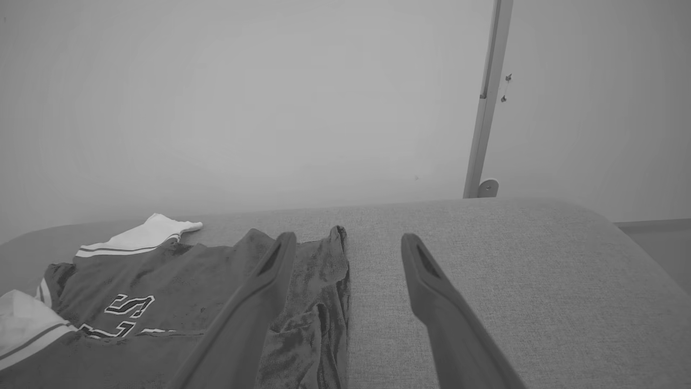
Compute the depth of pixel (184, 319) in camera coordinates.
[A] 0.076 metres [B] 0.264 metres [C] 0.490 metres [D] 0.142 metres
B
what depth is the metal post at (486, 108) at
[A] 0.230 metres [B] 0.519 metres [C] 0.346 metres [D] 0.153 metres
B
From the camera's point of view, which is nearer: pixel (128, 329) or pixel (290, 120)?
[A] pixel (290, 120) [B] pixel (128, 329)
B
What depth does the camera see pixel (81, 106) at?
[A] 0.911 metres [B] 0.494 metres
B
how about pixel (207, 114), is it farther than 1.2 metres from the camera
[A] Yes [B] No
B
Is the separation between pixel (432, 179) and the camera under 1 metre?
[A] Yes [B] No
A
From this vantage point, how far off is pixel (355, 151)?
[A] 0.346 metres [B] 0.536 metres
B
